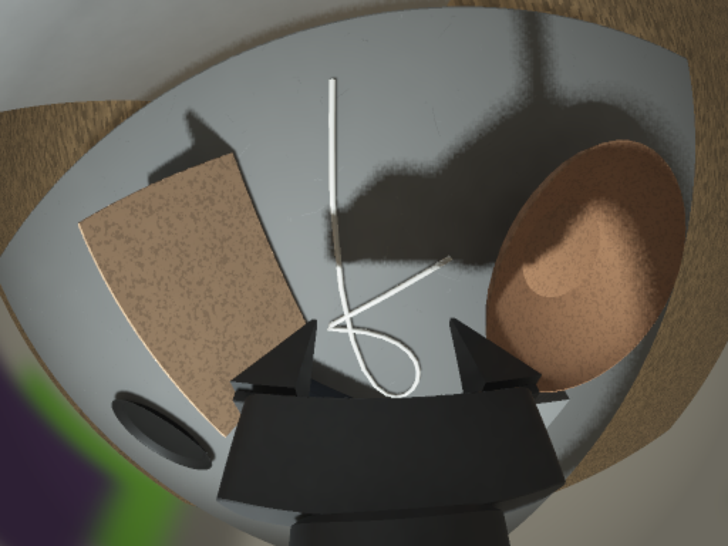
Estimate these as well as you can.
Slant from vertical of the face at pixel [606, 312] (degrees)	45
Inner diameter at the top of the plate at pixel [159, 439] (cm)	18.5
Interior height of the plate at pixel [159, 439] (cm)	1.2
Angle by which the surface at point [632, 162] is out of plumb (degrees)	36
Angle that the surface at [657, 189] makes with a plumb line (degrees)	34
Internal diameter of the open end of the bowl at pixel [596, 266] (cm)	17.3
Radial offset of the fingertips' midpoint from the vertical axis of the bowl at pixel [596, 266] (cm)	14.0
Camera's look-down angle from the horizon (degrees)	63
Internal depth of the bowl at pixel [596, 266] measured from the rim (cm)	5.6
